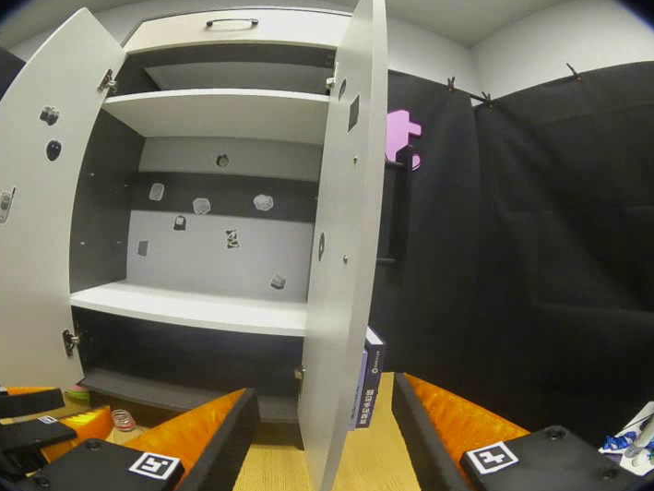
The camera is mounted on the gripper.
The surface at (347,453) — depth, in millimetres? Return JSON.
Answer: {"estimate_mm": 509}
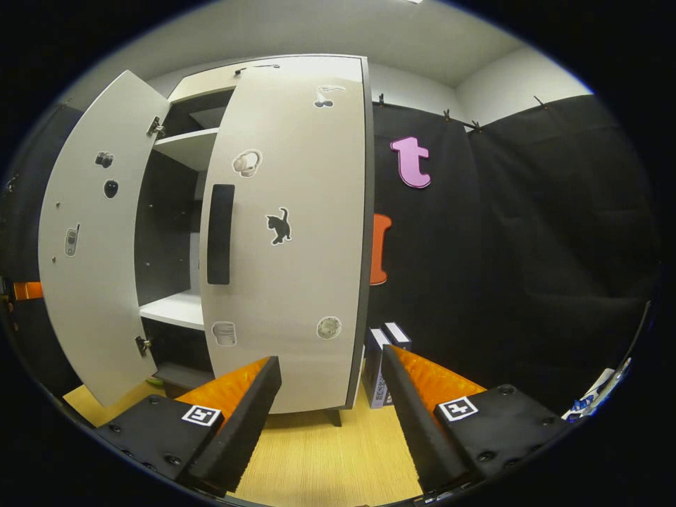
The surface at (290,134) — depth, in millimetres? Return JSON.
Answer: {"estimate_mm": 352}
